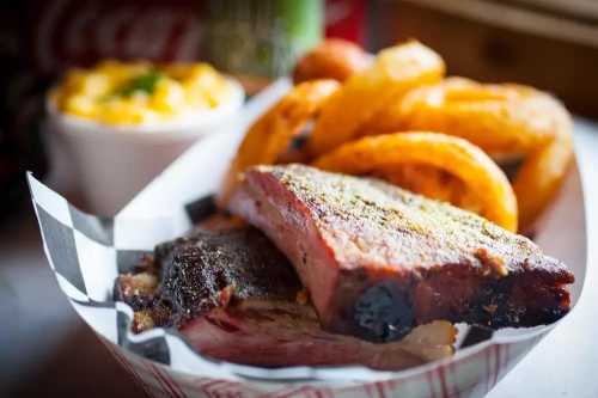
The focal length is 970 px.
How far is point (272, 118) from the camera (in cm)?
39.3
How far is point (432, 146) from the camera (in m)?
0.362
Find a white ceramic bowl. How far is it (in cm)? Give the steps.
Location: (126, 151)
Opposite edges: (54, 163), (240, 105)
Apparent span = √((240 − 54)² + (163 − 105)²) = 195 px
True span ≈ 8.9 cm
Distance from the camera = focal length × true span / apparent span = 970 × 8.9 / 195 = 44.3 cm
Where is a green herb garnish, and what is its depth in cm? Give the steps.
Location: (141, 84)
Opposite edges: (116, 95), (162, 75)
Apparent span = √((162 − 116)² + (95 − 75)²) = 50 px
True span ≈ 2.3 cm
Distance from the camera = focal length × true span / apparent span = 970 × 2.3 / 50 = 44.6 cm
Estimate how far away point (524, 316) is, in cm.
30.2
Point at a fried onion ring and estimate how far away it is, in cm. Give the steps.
Location: (432, 155)
Opposite edges: (327, 153), (511, 189)
Apparent span = √((511 − 327)² + (189 − 153)²) = 187 px
True span ≈ 7.0 cm
Distance from the camera = focal length × true span / apparent span = 970 × 7.0 / 187 = 36.3 cm
